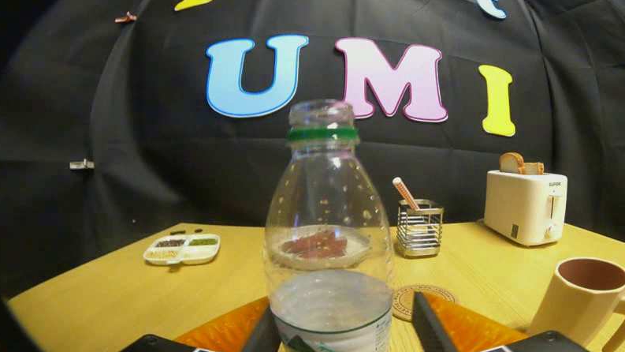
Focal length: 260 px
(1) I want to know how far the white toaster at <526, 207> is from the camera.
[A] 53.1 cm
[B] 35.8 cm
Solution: [B]
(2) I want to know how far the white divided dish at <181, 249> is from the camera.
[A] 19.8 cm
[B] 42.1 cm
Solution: [B]
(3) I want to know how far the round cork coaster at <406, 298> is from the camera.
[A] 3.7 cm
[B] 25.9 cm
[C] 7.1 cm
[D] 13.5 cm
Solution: [B]
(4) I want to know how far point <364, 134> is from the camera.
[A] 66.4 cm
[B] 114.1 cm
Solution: [A]
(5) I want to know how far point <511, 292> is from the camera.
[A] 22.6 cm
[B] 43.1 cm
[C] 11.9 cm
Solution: [A]
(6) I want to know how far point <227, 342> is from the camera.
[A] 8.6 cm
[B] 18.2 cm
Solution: [A]
